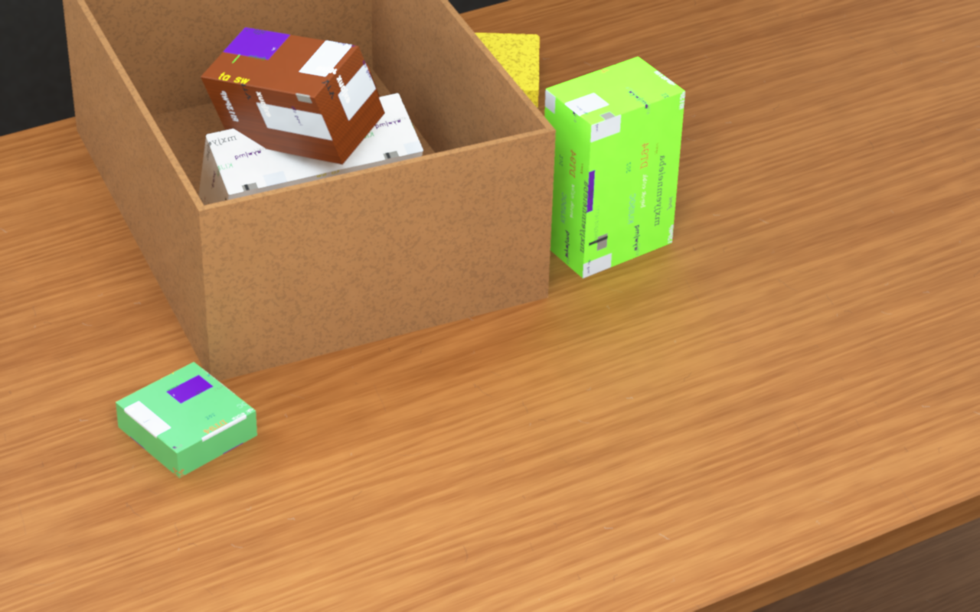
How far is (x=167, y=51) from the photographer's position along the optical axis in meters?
2.09

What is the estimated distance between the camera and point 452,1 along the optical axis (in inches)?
106.13

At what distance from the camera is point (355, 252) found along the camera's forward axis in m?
1.80

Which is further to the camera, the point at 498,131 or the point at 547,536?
the point at 498,131

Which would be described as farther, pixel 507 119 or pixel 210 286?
pixel 507 119

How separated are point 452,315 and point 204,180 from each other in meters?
0.25

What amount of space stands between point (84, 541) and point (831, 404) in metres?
0.60

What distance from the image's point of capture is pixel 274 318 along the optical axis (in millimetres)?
1805

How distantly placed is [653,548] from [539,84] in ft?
2.13

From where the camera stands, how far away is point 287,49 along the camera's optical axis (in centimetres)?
186.1

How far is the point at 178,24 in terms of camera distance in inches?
81.75

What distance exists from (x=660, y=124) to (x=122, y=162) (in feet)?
1.52

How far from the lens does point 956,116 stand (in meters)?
2.16

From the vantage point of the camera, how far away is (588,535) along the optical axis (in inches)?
66.36

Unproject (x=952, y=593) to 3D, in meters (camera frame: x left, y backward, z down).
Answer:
(-0.537, -2.614, 0.334)

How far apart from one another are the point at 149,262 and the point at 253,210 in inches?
9.06

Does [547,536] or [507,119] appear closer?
[547,536]

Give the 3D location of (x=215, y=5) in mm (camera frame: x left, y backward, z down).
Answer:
(254, -2081, -278)

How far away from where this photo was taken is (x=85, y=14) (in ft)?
6.37

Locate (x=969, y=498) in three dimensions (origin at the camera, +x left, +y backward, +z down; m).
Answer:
(-0.369, -1.729, 0.148)

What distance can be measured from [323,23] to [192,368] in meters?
0.48
